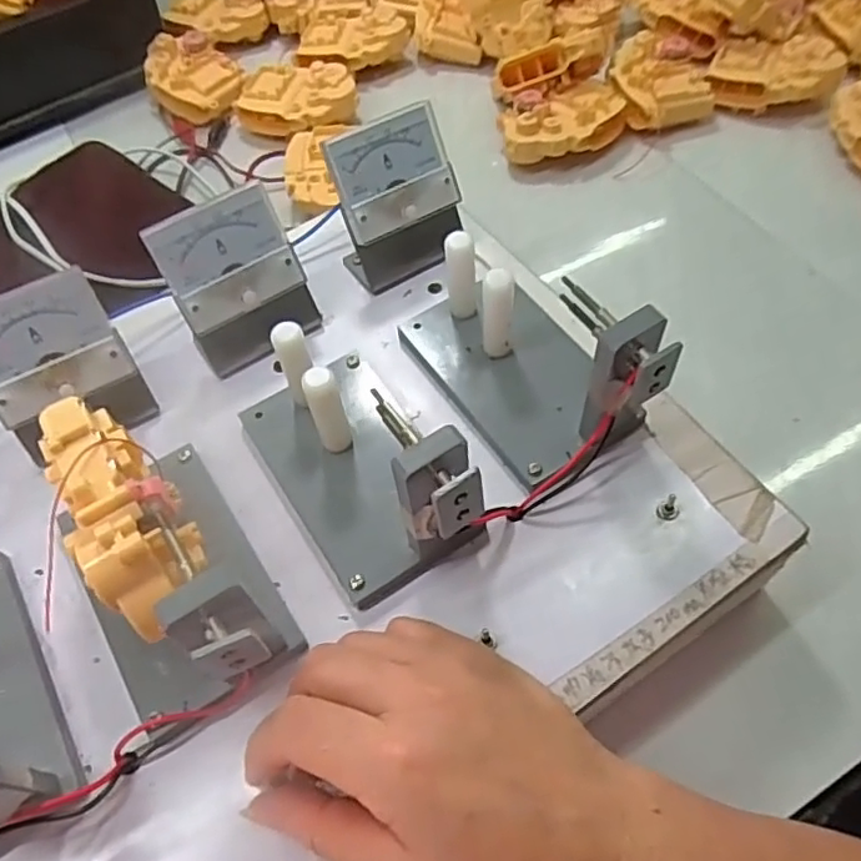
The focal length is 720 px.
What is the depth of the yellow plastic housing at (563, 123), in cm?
55.6
